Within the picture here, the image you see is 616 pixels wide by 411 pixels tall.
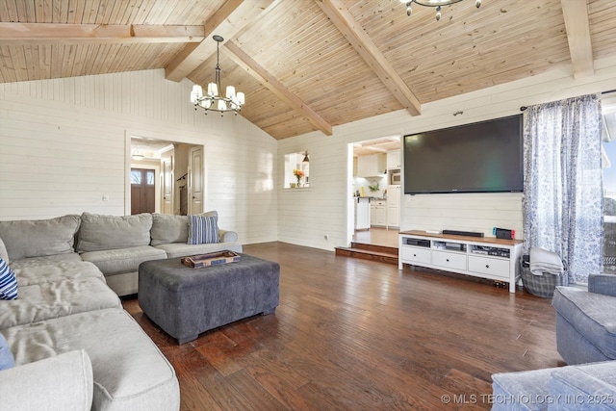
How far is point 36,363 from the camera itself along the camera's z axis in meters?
0.78

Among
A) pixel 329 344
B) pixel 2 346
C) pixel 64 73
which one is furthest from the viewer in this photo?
pixel 64 73

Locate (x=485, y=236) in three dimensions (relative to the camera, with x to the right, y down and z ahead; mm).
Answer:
(2538, 440, 4008)

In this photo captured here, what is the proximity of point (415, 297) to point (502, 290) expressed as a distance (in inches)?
48.8

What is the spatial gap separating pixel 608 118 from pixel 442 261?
102 inches

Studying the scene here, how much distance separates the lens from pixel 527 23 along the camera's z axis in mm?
3072

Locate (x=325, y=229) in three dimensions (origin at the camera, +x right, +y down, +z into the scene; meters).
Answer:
(0.40, 0.54, 6.32)

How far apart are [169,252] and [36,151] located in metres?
3.13

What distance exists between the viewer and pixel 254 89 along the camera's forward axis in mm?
5824

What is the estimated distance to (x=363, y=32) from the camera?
3727mm

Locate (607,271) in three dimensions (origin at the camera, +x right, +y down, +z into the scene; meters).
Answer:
(3.53, 0.78, 3.30)

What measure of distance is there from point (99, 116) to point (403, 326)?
577 centimetres

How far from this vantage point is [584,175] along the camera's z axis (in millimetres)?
3186

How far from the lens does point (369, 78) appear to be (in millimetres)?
4551

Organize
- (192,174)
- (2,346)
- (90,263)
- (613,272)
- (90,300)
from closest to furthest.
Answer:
(2,346) < (90,300) < (90,263) < (613,272) < (192,174)

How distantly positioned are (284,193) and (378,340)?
216 inches

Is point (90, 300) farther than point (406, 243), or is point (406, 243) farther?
point (406, 243)

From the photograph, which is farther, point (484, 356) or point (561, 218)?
point (561, 218)

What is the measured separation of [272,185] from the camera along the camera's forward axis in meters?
7.56

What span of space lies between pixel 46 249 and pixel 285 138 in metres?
5.28

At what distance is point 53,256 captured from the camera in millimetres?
2994

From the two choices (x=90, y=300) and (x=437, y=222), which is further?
(x=437, y=222)

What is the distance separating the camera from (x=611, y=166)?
3346 millimetres
